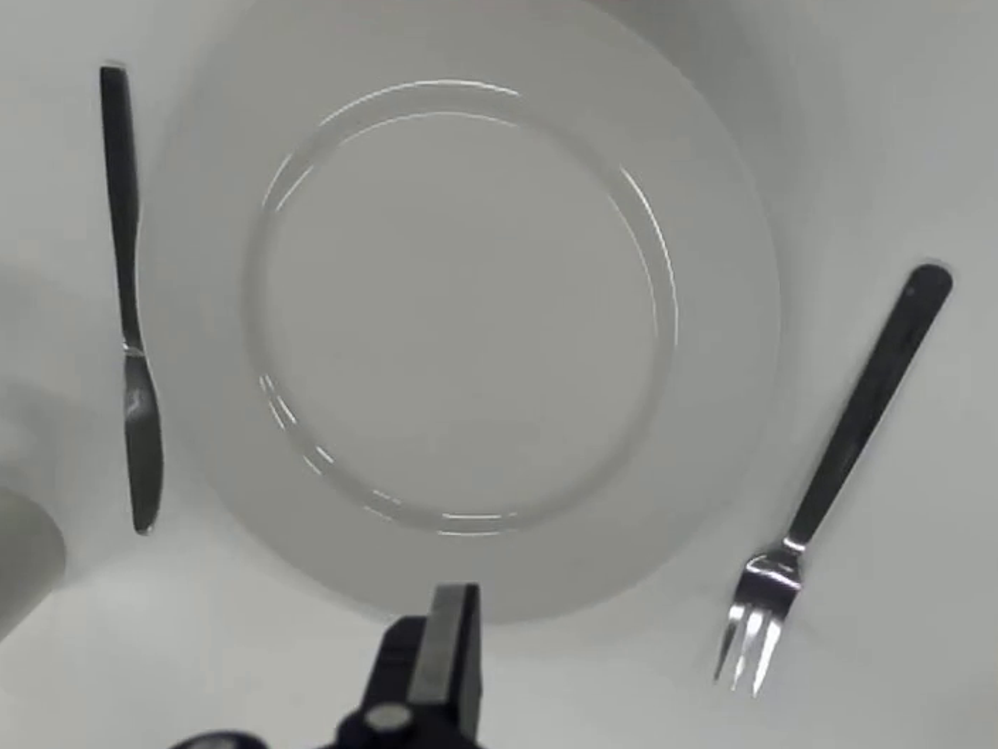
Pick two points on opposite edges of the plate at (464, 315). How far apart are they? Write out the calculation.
True size ≈ 25.4 cm
Edge pixels: (140, 300), (779, 311)
Apparent size = √((779 - 140)² + (311 - 300)²) = 639 px
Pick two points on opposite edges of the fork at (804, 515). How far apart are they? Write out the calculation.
True size ≈ 18.8 cm
Edge pixels: (731, 670), (925, 264)
Apparent size = √((925 - 731)² + (670 - 264)²) = 450 px
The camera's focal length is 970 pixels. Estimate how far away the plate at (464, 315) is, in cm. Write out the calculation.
Distance = focal length · true size / apparent size = 970 · 25.4 / 639 = 38.6 cm
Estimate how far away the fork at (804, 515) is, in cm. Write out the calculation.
Distance = focal length · true size / apparent size = 970 · 18.8 / 450 = 40.5 cm
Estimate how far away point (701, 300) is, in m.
0.364
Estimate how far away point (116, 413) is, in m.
0.442
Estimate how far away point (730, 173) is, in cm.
33.8
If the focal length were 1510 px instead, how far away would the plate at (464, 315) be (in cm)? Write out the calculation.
Distance = focal length · true size / apparent size = 1510 · 25.4 / 639 = 60.0 cm
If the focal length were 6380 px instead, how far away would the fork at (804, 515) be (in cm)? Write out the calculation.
Distance = focal length · true size / apparent size = 6380 · 18.8 / 450 = 266.5 cm
